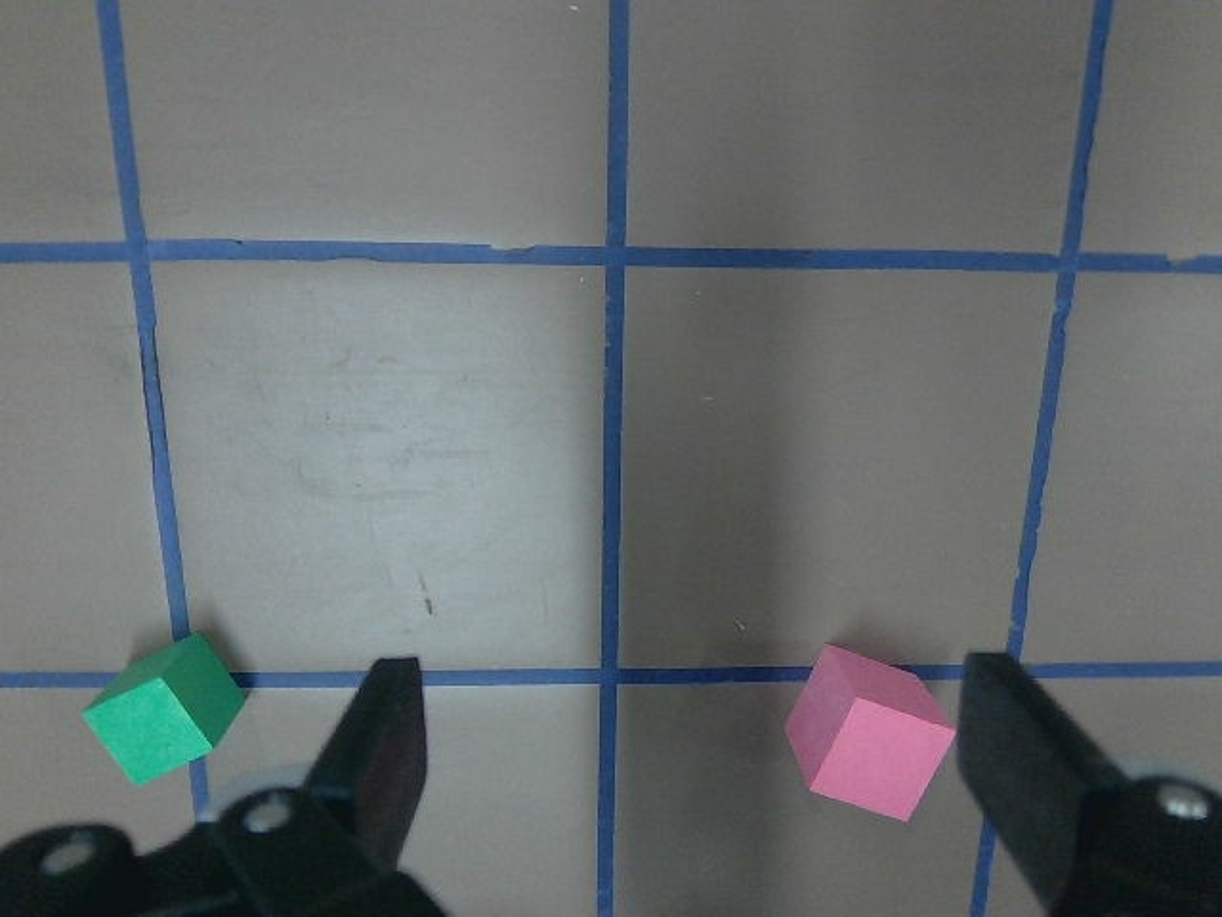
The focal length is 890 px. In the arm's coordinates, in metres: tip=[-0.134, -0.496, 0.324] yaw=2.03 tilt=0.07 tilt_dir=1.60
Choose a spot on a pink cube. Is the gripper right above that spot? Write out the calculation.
Pink cube: at (871, 736)
Going straight down, the gripper lands at: (620, 385)
Gap right in the picture ≈ 0.124 m
Gap up in the picture ≈ -0.180 m
Picture right, in the arm's axes = (cos(yaw), sin(yaw)) = (cos(2.03), sin(2.03)) = (-0.443, 0.896)
Picture up, in the arm's axes = (-sin(yaw), cos(yaw)) = (-0.896, -0.443)
Move = gap right × picture right + gap up × picture up = 0.124 × (-0.443, 0.896) + (-0.180) × (-0.896, -0.443) = (0.106, 0.191) m
New position = tip + move = (-0.134, -0.496) + (0.106, 0.191) = (-0.028, -0.305) m
Distance to move = √(0.106² + 0.191²) = 0.218 m
Lined up (within 0.02 m)? 0.218 ≥ 0.02, so no
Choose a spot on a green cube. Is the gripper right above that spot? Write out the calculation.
Green cube: at (163, 715)
Going straight down, the gripper lands at: (620, 385)
Gap right in the picture ≈ -0.241 m
Gap up in the picture ≈ -0.156 m
Picture right, in the arm's axes = (cos(yaw), sin(yaw)) = (cos(2.03), sin(2.03)) = (-0.443, 0.896)
Picture up, in the arm's axes = (-sin(yaw), cos(yaw)) = (-0.896, -0.443)
Move = gap right × picture right + gap up × picture up = -0.241 × (-0.443, 0.896) + (-0.156) × (-0.896, -0.443) = (0.247, -0.147) m
New position = tip + move = (-0.134, -0.496) + (0.247, -0.147) = (0.113, -0.643) m
Distance to move = √(0.247² + (-0.147)²) = 0.287 m
Lined up (within 0.02 m)? 0.287 ≥ 0.02, so no
